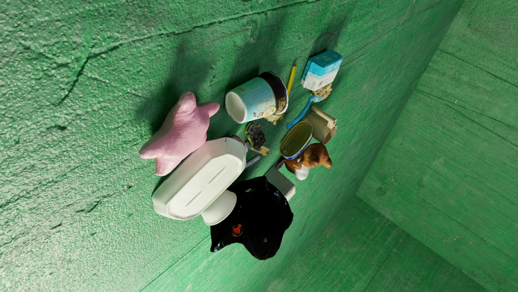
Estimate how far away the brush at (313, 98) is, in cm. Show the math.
Opposite edges: (287, 124), (331, 85)
Physical size across the view ≈ 19.5 cm
Size in pixels = √((331 − 287)² + (124 − 85)²) = 59 px
Focal length ≈ 370 px
Distance = focal length × physical size ÷ size in pixels = 370 × 19.5 ÷ 59 = 122.3 cm
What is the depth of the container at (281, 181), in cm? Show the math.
Opposite edges: (268, 170), (293, 195)
Physical size across the view ≈ 13.3 cm
Size in pixels = √((293 − 268)² + (195 − 170)²) = 35 px
Distance = focal length × physical size ÷ size in pixels = 370 × 13.3 ÷ 35 = 140.6 cm
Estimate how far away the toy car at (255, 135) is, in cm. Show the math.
Opposite edges: (248, 122), (261, 146)
Physical size across the view ≈ 7.8 cm
Size in pixels = √((261 − 248)² + (146 − 122)²) = 27 px
Distance = focal length × physical size ÷ size in pixels = 370 × 7.8 ÷ 27 = 106.9 cm
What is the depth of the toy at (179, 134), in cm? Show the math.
Opposite edges: (213, 101), (156, 175)
Physical size across the view ≈ 18.7 cm
Size in pixels = √((213 − 156)² + (175 − 101)²) = 93 px
Distance = focal length × physical size ÷ size in pixels = 370 × 18.7 ÷ 93 = 74.4 cm
